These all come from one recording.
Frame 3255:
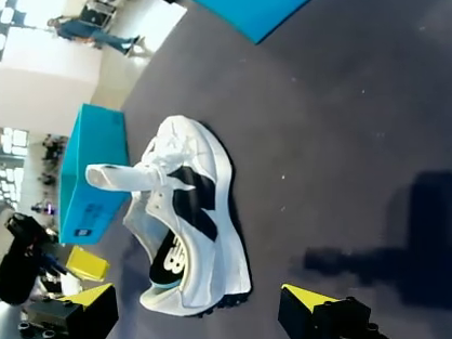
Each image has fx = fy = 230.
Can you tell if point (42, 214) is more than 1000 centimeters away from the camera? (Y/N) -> N
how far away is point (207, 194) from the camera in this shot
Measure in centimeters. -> 27
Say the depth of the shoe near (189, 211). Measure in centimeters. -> 25
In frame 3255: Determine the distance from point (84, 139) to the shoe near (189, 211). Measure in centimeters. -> 42
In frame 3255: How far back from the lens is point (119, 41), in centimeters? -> 358
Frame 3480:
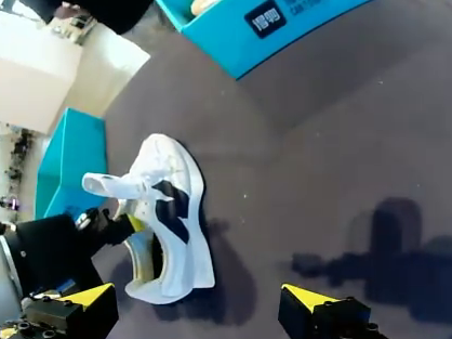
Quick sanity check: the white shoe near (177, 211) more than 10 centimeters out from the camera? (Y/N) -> Y
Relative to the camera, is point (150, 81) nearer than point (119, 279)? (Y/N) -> N
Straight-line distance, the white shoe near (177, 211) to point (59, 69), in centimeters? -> 589
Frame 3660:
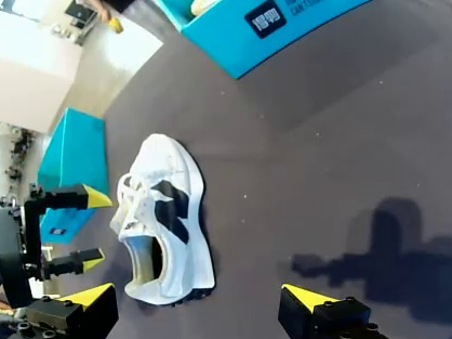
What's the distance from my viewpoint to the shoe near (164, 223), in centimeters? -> 29
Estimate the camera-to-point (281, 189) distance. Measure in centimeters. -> 29
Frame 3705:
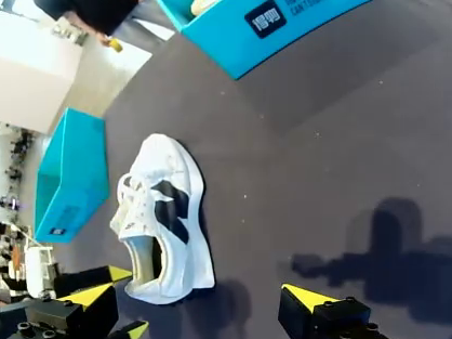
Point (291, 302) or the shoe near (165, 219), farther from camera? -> shoe near (165, 219)
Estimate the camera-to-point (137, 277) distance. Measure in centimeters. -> 27
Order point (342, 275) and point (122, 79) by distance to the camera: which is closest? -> point (342, 275)
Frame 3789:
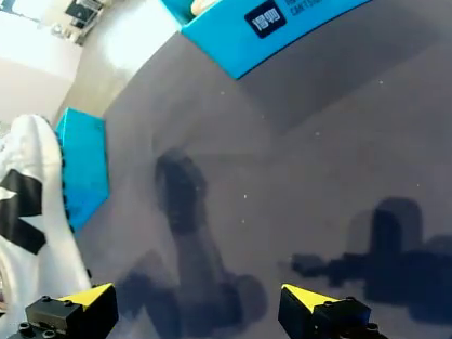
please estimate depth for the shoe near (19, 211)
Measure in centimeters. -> 14
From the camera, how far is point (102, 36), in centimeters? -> 417
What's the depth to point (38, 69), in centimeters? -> 351
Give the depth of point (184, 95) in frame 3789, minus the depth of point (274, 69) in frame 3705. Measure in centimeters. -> 11
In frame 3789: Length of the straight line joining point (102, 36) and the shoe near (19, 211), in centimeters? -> 583
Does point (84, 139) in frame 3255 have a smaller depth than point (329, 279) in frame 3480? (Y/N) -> N
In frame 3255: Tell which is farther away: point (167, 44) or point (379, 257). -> point (167, 44)
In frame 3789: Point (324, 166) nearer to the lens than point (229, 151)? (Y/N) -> Y
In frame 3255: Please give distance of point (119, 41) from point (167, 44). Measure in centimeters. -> 419
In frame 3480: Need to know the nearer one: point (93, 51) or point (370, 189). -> point (370, 189)
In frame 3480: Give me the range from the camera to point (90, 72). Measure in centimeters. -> 376
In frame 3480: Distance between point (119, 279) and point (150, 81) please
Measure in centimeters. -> 51
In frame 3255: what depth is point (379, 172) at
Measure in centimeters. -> 18
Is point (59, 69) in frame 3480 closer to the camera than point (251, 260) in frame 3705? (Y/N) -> N
